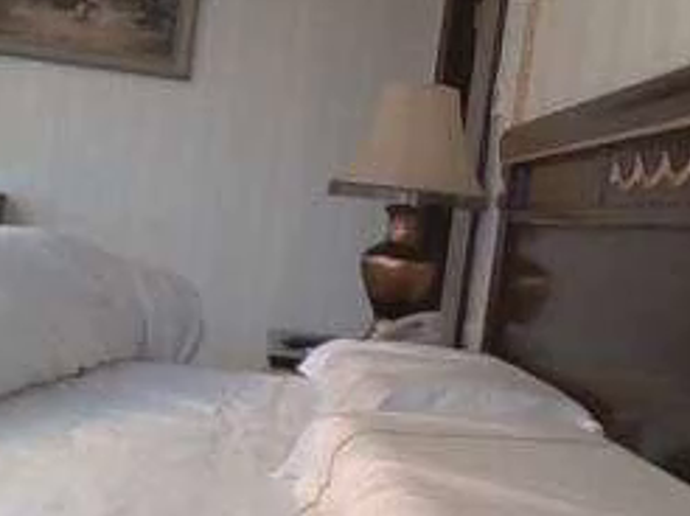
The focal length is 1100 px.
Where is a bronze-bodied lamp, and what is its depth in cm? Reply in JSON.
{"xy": [410, 158], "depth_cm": 285.5}
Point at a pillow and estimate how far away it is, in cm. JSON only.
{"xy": [481, 382], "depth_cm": 181.8}
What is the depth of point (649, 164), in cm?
164.6
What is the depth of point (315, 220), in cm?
422.7
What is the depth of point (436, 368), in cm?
193.9
